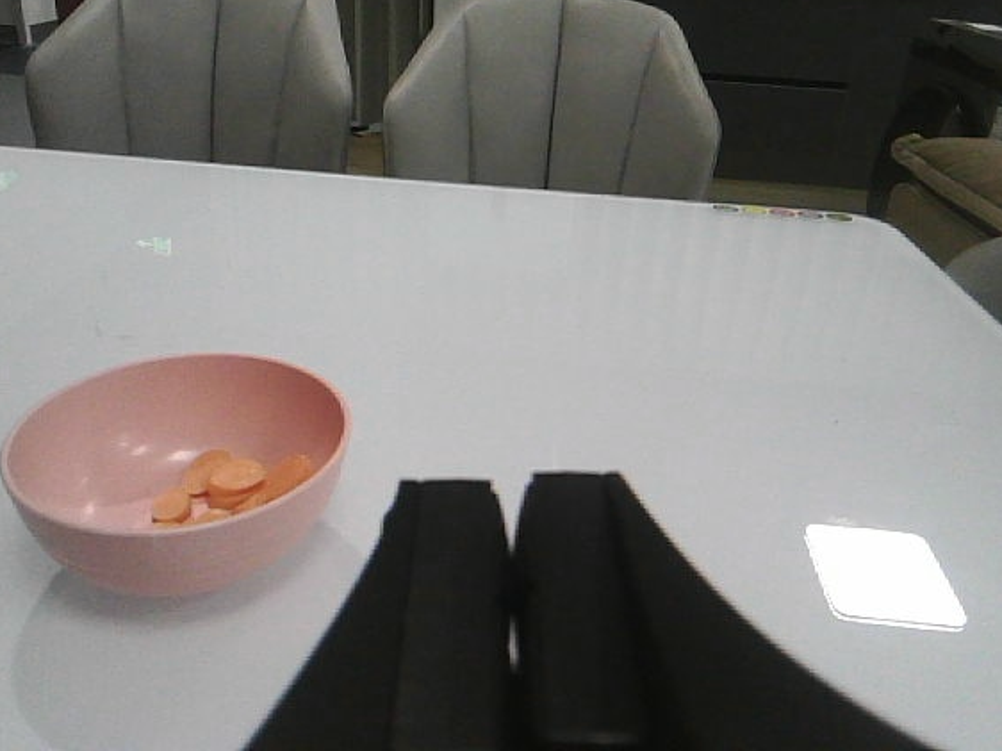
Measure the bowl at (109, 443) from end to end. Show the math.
Actual span ~ 11.6 cm
Endpoints: (2, 475), (337, 475)
Apparent span = 337 - 2 = 335 px
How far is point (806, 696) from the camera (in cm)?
7.1
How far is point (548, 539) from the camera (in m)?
0.093
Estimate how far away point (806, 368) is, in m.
0.574
